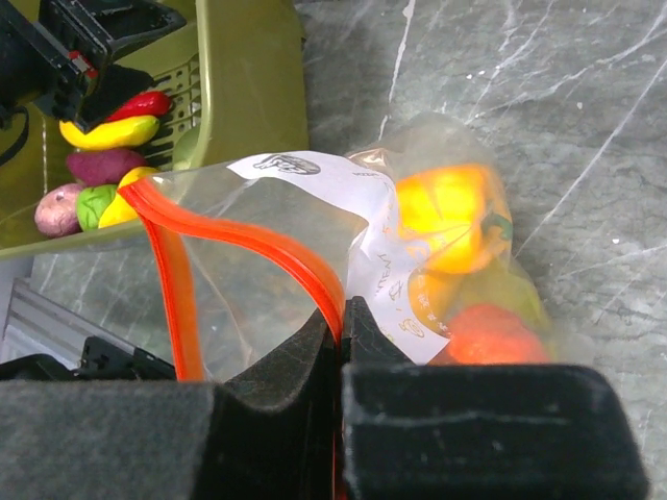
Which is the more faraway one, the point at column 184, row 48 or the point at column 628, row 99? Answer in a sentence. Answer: The point at column 184, row 48 is the more distant one.
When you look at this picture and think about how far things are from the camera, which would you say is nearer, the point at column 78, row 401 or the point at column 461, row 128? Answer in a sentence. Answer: The point at column 78, row 401 is nearer.
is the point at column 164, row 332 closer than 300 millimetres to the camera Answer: No
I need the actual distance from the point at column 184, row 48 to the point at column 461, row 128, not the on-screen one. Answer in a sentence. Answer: They're about 333 millimetres apart.
